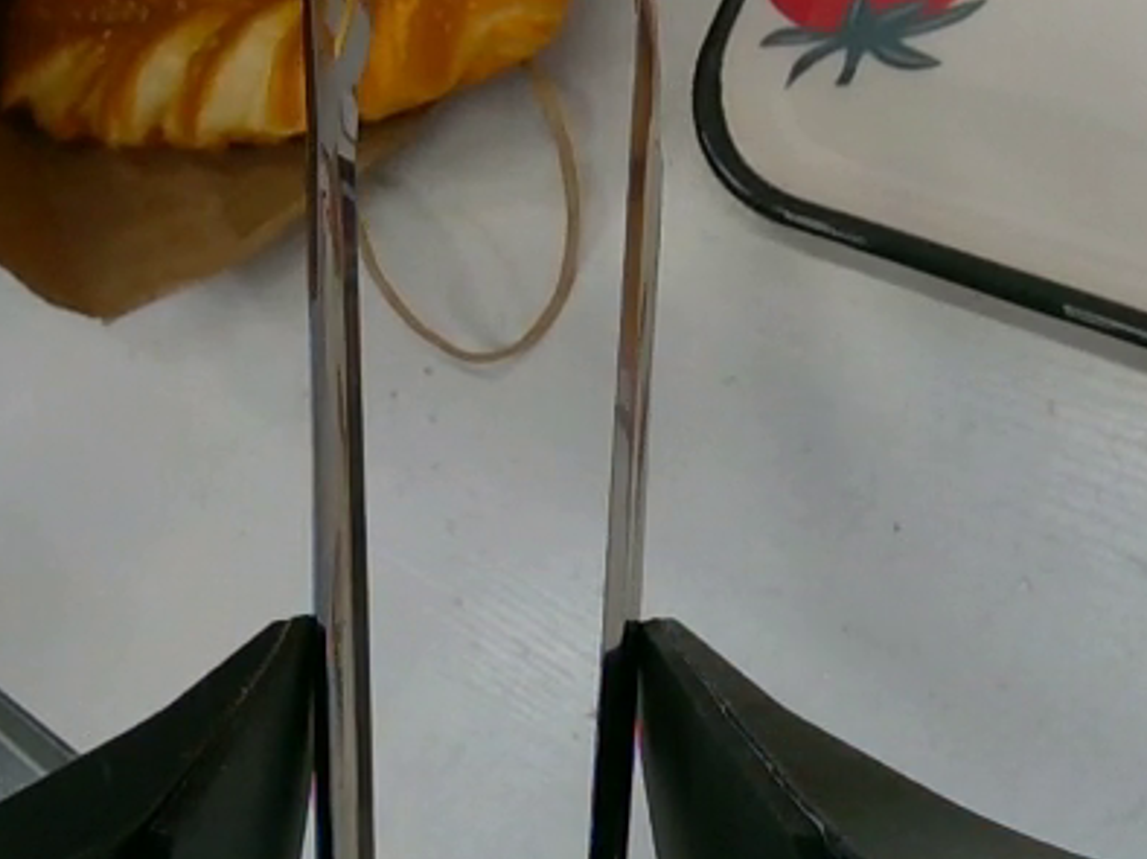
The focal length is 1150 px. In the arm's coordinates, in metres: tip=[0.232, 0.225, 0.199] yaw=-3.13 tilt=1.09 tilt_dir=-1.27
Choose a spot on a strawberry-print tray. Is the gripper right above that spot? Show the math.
Strawberry-print tray: pixel (1049, 48)
Going straight down, the gripper lands at: (817, 598)
Error right in the image ~ 0.067 m
Error up in the image ~ 0.142 m
Image right, in the arm's axes = (cos(yaw), sin(yaw)) = (cos(-3.13), sin(-3.13)) = (-1.000, -0.012)
Image up, in the arm's axes = (-sin(yaw), cos(yaw)) = (0.012, -1.000)
Move = error right * image right + error up * image up = 0.067 * (-1.000, -0.012) + 0.142 * (0.012, -1.000) = (-0.065, -0.143) m
Goal = tip + move = (0.232, 0.225) + (-0.065, -0.143) = (0.167, 0.082) m
Length of the move = sqrt((-0.065)**2 + (-0.143)**2) = 0.157 m
Lined up (within 0.02 m)? 0.157 >= 0.02, so no
